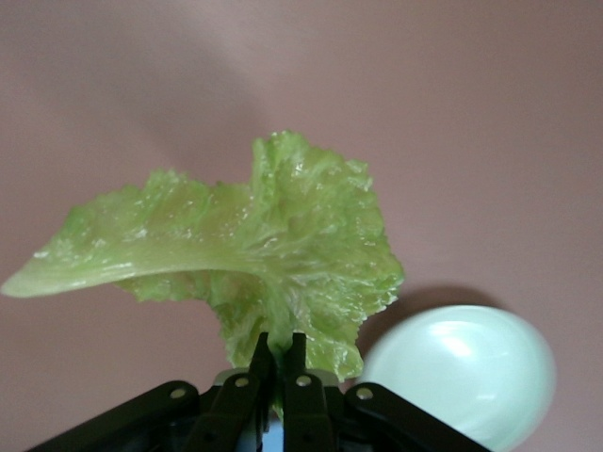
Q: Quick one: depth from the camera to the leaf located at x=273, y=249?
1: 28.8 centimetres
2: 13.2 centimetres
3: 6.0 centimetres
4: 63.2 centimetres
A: 2
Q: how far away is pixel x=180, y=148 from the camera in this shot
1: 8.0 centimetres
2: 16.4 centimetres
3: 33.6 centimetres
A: 3
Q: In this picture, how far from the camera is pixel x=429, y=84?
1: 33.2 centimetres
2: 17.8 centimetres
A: 1
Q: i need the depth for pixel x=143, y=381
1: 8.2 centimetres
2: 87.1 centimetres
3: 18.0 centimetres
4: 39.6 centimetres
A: 4
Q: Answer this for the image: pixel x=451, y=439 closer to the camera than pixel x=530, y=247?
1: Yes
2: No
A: 1
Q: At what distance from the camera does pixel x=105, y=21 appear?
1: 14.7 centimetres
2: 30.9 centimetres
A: 2
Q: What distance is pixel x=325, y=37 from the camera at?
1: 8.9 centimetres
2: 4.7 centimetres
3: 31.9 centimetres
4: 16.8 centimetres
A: 3
